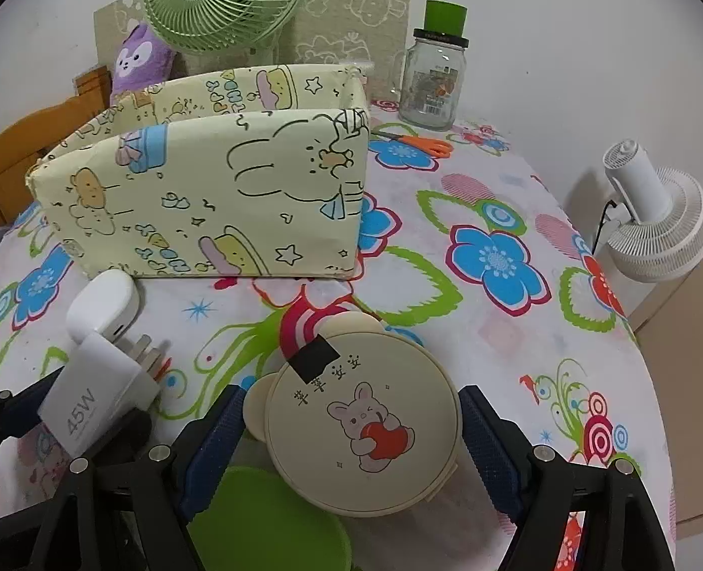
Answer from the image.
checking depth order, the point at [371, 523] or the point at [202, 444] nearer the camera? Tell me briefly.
The point at [202, 444] is closer to the camera.

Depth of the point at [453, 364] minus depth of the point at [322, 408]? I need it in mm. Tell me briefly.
Approximately 41 mm.

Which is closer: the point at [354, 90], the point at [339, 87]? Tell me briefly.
The point at [354, 90].

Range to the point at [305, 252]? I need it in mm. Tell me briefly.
It's 154 mm away.

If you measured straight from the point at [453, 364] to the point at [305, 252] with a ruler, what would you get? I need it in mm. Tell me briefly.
Best guess: 94 mm.

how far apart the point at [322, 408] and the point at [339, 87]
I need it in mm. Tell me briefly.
I'd say 232 mm.

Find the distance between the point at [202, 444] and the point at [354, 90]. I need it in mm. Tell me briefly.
That's roughly 164 mm.

